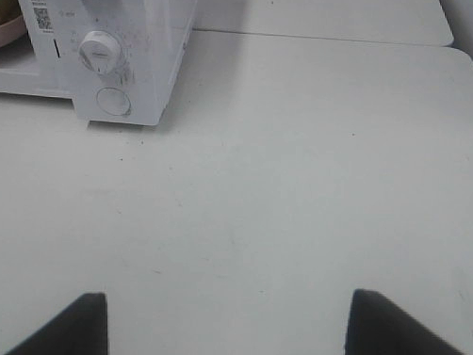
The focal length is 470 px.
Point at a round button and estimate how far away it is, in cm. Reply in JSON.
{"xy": [113, 101], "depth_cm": 50.8}
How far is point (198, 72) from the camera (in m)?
0.630
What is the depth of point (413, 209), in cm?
47.5
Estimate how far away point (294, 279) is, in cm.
41.7
